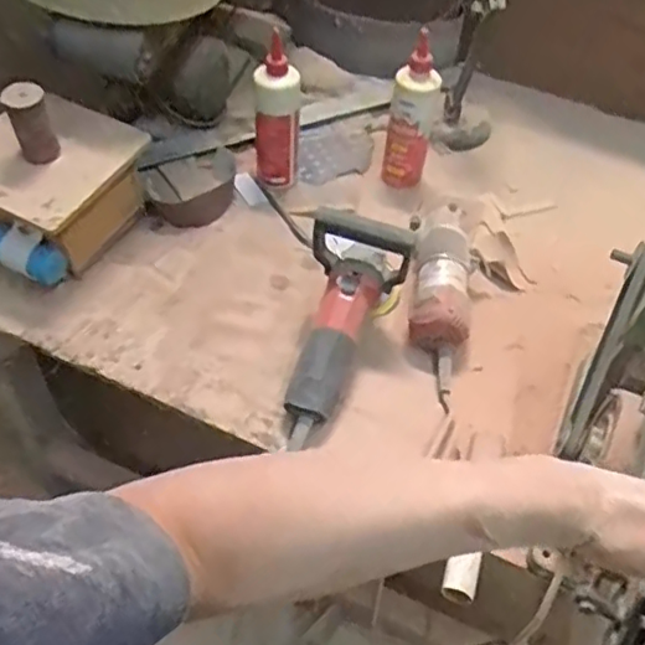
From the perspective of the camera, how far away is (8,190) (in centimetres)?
83.0

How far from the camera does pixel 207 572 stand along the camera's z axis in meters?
0.341

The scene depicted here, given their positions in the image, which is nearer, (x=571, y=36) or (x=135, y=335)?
(x=135, y=335)

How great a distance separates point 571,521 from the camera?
1.209 ft

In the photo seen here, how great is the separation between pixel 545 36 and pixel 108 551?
47.26 inches

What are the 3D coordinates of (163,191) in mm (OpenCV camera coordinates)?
(-239, -196, 1037)

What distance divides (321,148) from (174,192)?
252 mm

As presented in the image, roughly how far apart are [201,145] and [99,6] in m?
0.321

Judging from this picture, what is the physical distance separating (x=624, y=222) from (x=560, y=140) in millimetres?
209

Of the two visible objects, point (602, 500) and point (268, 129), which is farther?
point (268, 129)

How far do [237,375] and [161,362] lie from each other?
0.363 ft

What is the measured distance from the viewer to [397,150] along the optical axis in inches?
40.74

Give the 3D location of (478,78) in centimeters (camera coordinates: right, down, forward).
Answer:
(27.5, -43.1, 122.1)

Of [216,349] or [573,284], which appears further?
[573,284]

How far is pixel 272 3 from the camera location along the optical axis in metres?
1.301

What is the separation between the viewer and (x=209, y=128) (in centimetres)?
107.9

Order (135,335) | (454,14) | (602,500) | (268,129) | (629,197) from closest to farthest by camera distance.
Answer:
(602,500) → (135,335) → (268,129) → (629,197) → (454,14)

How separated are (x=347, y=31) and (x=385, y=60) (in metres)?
0.096

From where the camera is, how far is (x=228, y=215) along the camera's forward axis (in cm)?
102.5

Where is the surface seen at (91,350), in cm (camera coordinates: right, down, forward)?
(-28.7, 3.5, 85.7)

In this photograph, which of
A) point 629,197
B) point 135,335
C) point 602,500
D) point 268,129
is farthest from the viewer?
point 629,197

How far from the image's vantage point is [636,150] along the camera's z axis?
120.4 cm

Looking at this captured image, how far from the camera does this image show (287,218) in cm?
106.0
